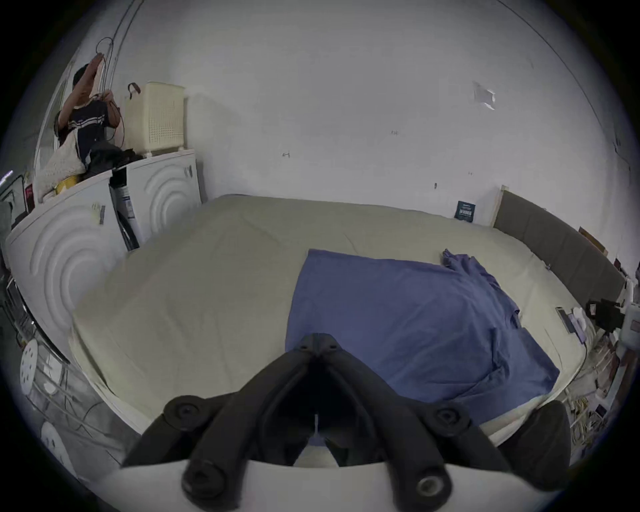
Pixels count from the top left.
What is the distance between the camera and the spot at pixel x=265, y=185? ~114.8cm
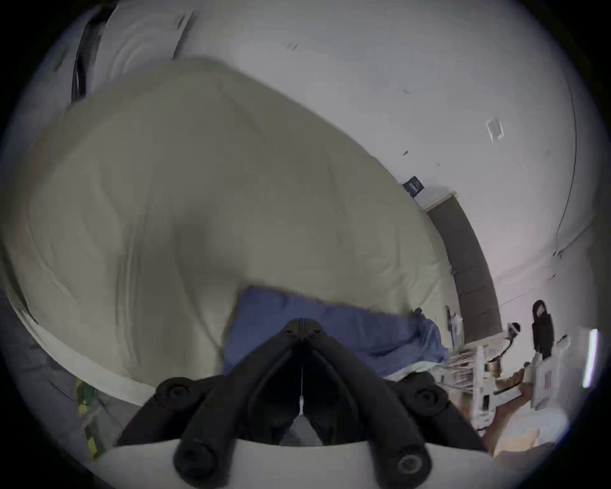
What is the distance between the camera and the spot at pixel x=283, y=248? ~29.2cm
